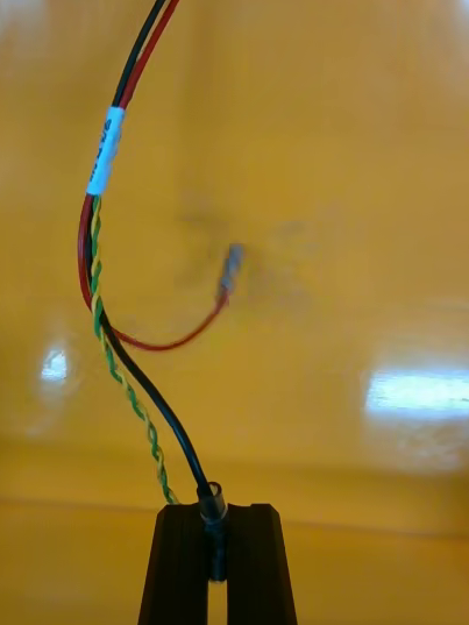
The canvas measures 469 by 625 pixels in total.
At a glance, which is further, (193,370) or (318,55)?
(193,370)

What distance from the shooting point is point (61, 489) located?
228 mm

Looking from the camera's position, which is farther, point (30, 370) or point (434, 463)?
point (434, 463)

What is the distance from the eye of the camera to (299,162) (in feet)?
0.505

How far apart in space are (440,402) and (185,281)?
0.123 meters

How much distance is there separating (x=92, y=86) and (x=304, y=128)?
0.228 feet

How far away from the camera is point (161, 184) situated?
15.7cm

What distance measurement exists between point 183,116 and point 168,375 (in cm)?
10.3

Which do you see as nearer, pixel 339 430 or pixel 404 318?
pixel 404 318

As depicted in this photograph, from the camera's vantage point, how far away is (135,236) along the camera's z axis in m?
0.166

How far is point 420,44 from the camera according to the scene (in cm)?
13.7

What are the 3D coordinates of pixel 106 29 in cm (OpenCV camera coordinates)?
(-3.9, -8.6, 13.4)

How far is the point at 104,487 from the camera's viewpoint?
22.7 centimetres

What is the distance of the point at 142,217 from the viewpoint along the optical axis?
0.162 m

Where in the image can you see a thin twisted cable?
(96, 271)

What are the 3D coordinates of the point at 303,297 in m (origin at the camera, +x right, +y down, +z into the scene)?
(0.026, -0.006, 0.178)

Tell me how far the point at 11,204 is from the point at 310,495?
0.616ft

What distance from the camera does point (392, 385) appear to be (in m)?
0.199
